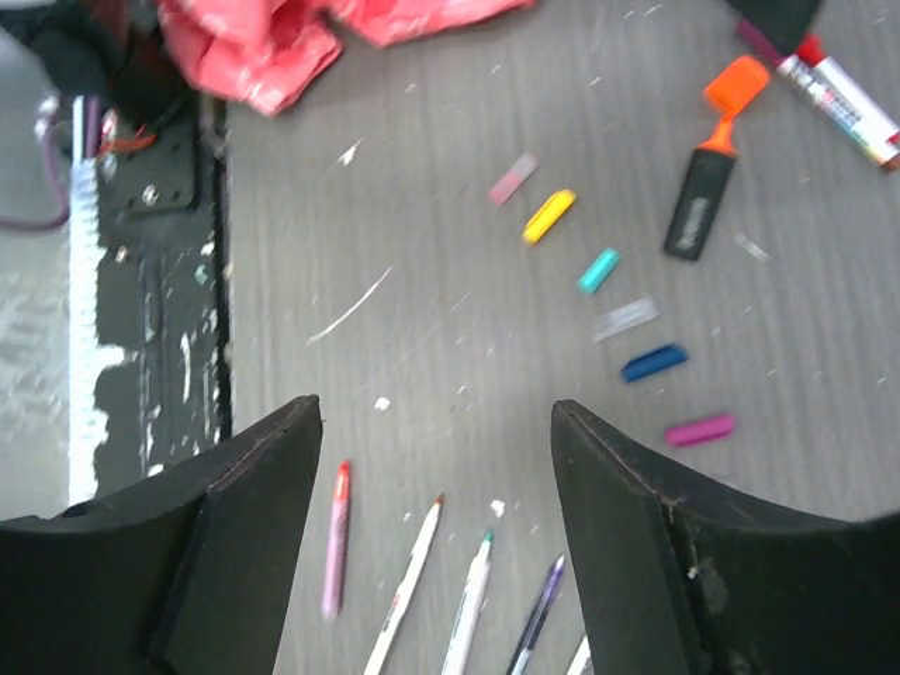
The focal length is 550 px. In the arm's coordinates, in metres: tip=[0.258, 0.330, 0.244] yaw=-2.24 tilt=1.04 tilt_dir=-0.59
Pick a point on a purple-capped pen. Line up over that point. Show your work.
Purple-capped pen: pixel (332, 594)
Going straight down, the gripper lands at: (483, 423)
Error right in the image ≈ -0.102 m
Error up in the image ≈ -0.115 m
Image right, in the arm's axes = (cos(yaw), sin(yaw)) = (cos(-2.24), sin(-2.24)) = (-0.620, -0.784)
Image up, in the arm's axes = (-sin(yaw), cos(yaw)) = (0.784, -0.620)
Move = error right * image right + error up * image up = -0.102 * (-0.620, -0.784) + (-0.115) * (0.784, -0.620) = (-0.027, 0.151) m
New position = tip + move = (0.258, 0.330) + (-0.027, 0.151) = (0.231, 0.481) m
Distance to move = sqrt((-0.027)^2 + 0.151^2) = 0.153 m
Lined up to begin with (within 0.02 m)? 0.153 >= 0.02, so no
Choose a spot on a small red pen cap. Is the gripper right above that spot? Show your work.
Small red pen cap: pixel (342, 485)
Going straight down, the gripper lands at: (483, 423)
Error right in the image ≈ -0.098 m
Error up in the image ≈ -0.043 m
Image right, in the arm's axes = (cos(yaw), sin(yaw)) = (cos(-2.24), sin(-2.24)) = (-0.620, -0.784)
Image up, in the arm's axes = (-sin(yaw), cos(yaw)) = (0.784, -0.620)
Move = error right * image right + error up * image up = -0.098 * (-0.620, -0.784) + (-0.043) * (0.784, -0.620) = (0.027, 0.103) m
New position = tip + move = (0.258, 0.330) + (0.027, 0.103) = (0.285, 0.433) m
Distance to move = sqrt(0.027^2 + 0.103^2) = 0.106 m
Lined up (within 0.02 m)? 0.106 >= 0.02, so no
